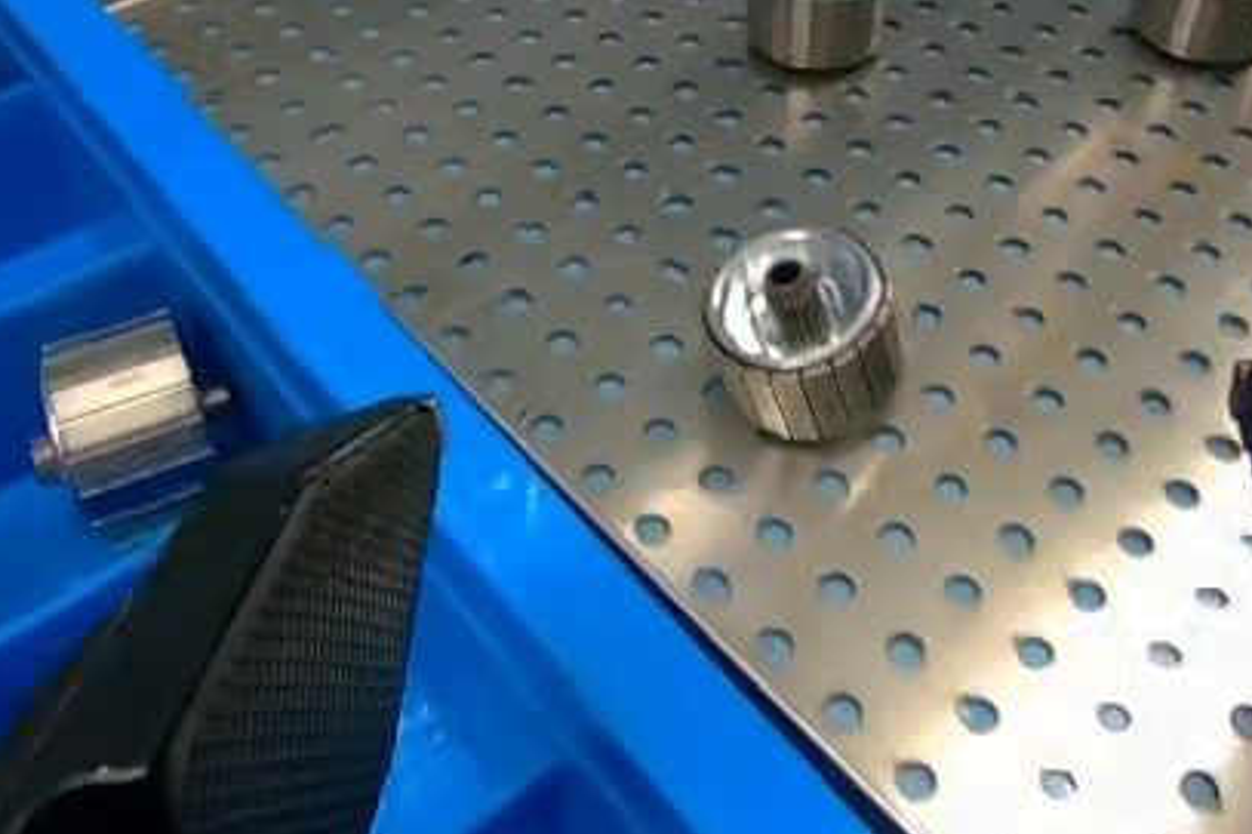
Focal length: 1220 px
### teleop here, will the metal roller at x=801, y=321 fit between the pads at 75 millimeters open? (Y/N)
Y

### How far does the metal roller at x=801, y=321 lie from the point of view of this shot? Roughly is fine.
about 219 millimeters

